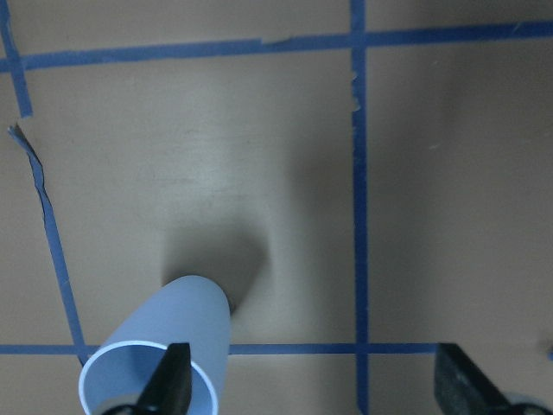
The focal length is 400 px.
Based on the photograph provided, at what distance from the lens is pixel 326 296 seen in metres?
0.296

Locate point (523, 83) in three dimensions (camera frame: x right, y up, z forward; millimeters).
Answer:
(144, 73, 236)

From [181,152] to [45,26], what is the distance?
11.2cm

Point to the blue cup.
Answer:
(172,338)

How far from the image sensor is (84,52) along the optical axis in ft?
0.822

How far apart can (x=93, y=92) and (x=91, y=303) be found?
0.166 m

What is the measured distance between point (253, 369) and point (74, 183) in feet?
0.658

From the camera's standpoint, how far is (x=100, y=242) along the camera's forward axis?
299 mm

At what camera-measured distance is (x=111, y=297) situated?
317mm

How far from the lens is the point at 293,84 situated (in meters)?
0.249

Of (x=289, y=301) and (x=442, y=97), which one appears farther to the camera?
(x=289, y=301)

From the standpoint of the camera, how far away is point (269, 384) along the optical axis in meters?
0.333

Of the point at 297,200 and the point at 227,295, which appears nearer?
the point at 297,200

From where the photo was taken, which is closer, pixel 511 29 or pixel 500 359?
pixel 511 29

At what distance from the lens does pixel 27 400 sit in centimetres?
36.6

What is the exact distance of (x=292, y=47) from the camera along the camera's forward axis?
0.789 feet

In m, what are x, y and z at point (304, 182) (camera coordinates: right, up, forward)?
(0.016, 0.016, 0.270)

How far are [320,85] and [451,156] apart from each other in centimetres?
9.5
